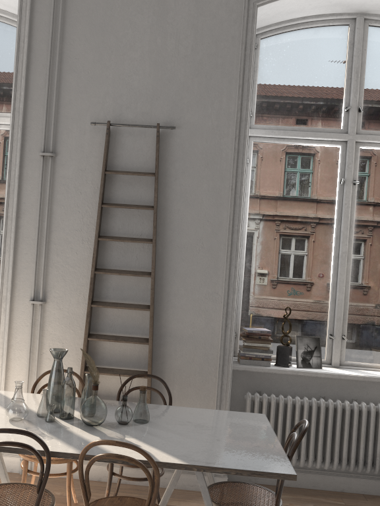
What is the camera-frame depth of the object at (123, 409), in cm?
345.0
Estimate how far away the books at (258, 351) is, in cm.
481.5
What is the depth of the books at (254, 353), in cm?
480.1
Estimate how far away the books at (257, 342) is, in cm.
481.1
